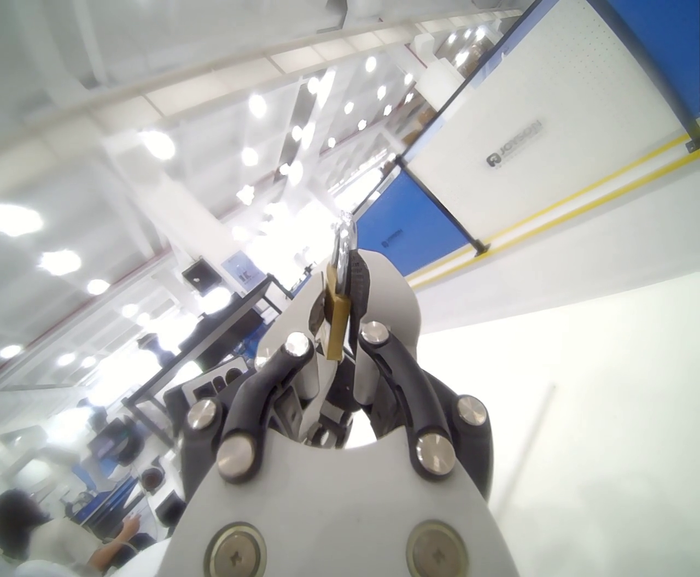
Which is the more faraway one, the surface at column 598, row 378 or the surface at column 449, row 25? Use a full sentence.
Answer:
Between the surface at column 598, row 378 and the surface at column 449, row 25, the more distant from the lens is the surface at column 449, row 25.
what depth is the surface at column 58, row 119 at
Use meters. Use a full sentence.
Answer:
The depth of the surface at column 58, row 119 is 3.47 metres.
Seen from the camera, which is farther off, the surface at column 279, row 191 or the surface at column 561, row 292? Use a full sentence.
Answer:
Ranking the surface at column 279, row 191 and the surface at column 561, row 292 by depth, the farther comes out as the surface at column 279, row 191.
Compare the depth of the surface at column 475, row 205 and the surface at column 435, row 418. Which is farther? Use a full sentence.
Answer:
Comparing the surface at column 475, row 205 with the surface at column 435, row 418, the object at greater depth is the surface at column 475, row 205.
